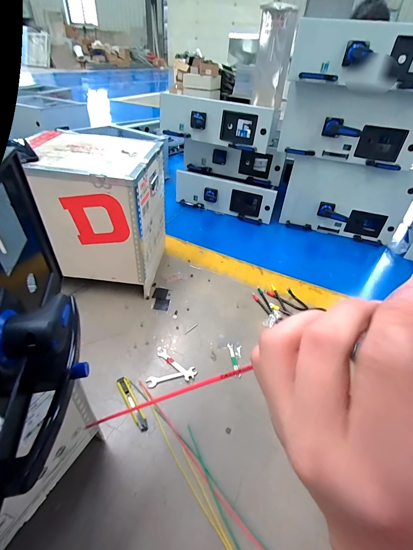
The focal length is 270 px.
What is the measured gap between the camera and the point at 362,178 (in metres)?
1.304

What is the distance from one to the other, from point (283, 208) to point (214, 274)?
625mm

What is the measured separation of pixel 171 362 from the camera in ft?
2.768

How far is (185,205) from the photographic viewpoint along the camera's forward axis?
1645mm

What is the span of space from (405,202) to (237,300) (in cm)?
97.2

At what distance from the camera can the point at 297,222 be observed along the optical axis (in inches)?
59.96

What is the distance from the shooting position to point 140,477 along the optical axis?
60.9 centimetres

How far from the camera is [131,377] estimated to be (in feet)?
2.620

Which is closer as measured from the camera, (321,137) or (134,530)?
(134,530)

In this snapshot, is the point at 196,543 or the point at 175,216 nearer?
the point at 196,543

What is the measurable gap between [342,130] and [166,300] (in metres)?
1.025

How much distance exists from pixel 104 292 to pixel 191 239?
654mm

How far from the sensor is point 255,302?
106.0cm

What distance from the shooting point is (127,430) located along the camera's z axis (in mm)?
683

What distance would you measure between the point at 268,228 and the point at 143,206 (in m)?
0.906

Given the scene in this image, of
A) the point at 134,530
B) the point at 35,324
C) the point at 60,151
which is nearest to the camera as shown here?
the point at 35,324

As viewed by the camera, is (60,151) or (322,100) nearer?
(60,151)

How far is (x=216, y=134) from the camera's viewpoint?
1362 mm

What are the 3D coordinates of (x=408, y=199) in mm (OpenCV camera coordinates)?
(953, -356, 1287)

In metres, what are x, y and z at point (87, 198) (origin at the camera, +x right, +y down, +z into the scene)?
(-0.341, -0.220, 0.783)

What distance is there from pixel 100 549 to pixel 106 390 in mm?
319

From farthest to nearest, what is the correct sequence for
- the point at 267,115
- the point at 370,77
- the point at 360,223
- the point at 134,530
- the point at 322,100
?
the point at 360,223 > the point at 267,115 > the point at 322,100 > the point at 370,77 > the point at 134,530

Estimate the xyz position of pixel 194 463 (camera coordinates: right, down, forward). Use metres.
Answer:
(-0.027, 0.445, 0.644)
